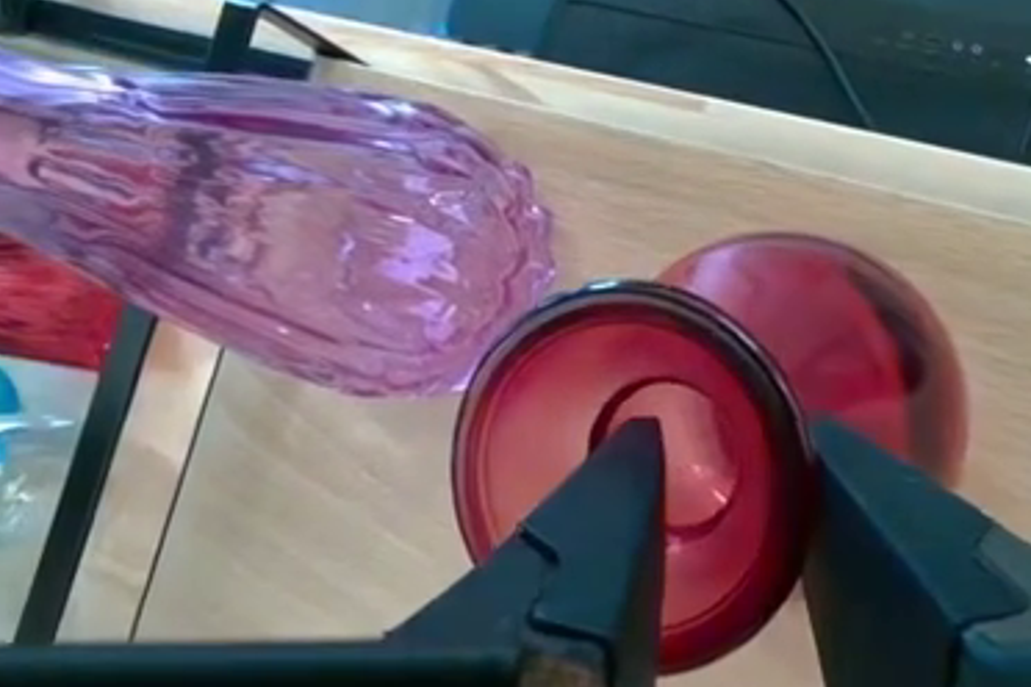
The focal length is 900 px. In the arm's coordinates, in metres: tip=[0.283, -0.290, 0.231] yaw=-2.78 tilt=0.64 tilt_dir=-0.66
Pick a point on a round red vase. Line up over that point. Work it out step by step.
Round red vase: at (716, 458)
Where the gripper would land: (732, 451)
Gap right in the image ≈ 0.000 m
Gap up in the image ≈ -0.001 m
Image right, in the arm's axes = (cos(yaw), sin(yaw)) = (cos(-2.78), sin(-2.78)) = (-0.935, -0.354)
Image up, in the arm's axes = (-sin(yaw), cos(yaw)) = (0.354, -0.935)
Move = gap right · image right + gap up · image up = 0.000 · (-0.935, -0.354) + (-0.001) · (0.354, -0.935) = (0.000, 0.001) m
Goal = tip + move = (0.283, -0.290) + (0.000, 0.001) = (0.283, -0.289) m
Distance to move = √(0.000² + 0.001²) = 0.001 m
Already lined up (within 0.02 m)? 0.001 < 0.02, so yes
